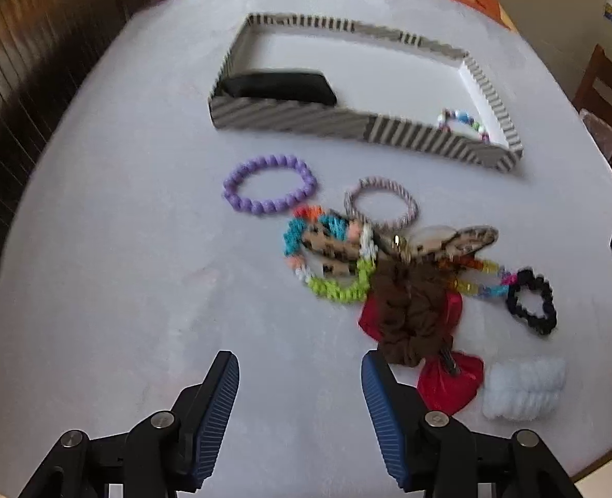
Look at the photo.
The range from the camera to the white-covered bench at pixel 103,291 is 20.6cm.
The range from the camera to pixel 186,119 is 28.9cm.
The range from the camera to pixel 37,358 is 17.4cm.
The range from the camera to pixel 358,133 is 28.5cm.
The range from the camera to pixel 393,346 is 19.0cm.
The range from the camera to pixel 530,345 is 22.1cm.
